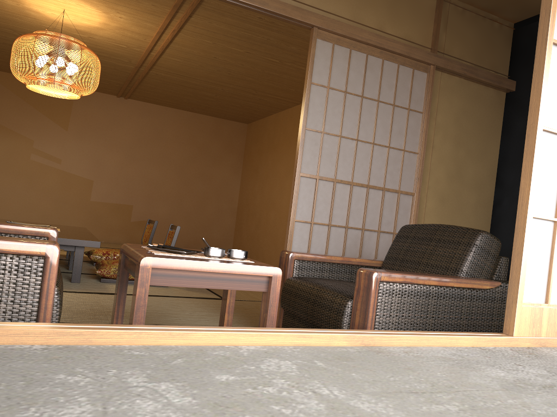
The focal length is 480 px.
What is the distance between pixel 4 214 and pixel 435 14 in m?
6.92

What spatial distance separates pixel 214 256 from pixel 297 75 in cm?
443

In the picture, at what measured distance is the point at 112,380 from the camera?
80 centimetres

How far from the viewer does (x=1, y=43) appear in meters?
6.05

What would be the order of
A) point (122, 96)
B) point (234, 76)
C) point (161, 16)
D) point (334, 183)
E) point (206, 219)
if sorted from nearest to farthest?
1. point (334, 183)
2. point (161, 16)
3. point (234, 76)
4. point (122, 96)
5. point (206, 219)

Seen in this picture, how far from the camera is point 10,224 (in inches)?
79.7

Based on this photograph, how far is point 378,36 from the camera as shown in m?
3.23

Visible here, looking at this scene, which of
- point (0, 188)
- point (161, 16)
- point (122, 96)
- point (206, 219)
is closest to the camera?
point (161, 16)

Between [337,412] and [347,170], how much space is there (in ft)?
10.7

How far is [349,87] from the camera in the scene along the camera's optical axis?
425 cm

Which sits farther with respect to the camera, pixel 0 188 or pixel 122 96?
pixel 122 96

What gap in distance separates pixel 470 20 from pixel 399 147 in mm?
1271

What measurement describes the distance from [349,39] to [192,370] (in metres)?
2.78

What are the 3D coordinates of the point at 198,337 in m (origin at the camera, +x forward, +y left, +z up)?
(1.08, 0.18, -0.27)

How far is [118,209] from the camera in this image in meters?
8.27

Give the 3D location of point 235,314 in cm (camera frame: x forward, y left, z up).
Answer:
(340, 30, -68)

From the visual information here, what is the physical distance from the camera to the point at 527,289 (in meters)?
3.70

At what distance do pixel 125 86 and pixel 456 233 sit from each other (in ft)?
20.4

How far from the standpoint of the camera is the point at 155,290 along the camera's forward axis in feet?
13.0

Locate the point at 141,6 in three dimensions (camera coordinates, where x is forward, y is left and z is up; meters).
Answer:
(4.42, 1.26, 1.94)

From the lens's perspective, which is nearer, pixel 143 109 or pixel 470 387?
pixel 470 387

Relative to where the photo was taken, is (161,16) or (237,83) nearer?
(161,16)

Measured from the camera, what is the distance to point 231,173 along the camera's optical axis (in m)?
9.11
